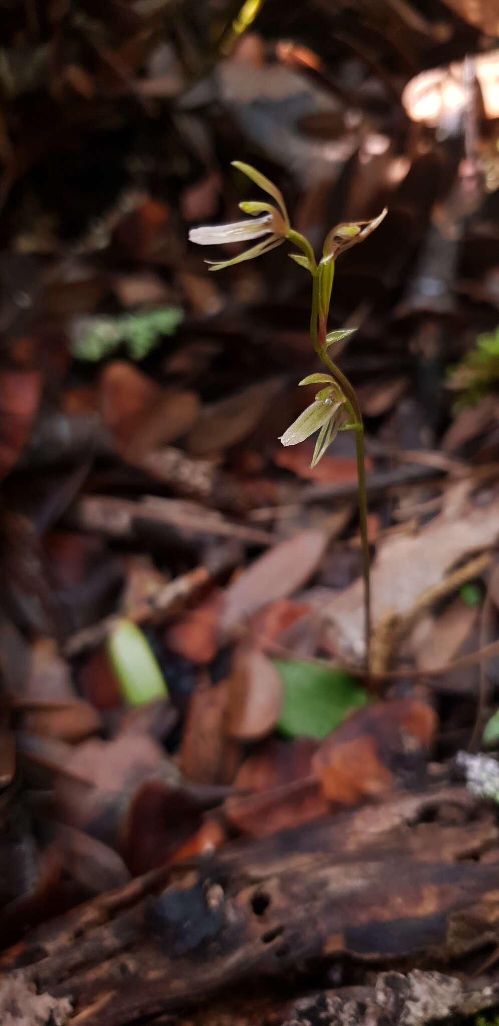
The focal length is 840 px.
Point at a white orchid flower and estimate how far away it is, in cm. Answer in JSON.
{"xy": [248, 228], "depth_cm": 13.2}
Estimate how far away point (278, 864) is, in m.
0.18
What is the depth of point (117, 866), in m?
0.20
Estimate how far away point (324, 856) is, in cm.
17.8
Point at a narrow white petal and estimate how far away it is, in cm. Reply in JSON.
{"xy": [232, 231], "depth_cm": 13.2}
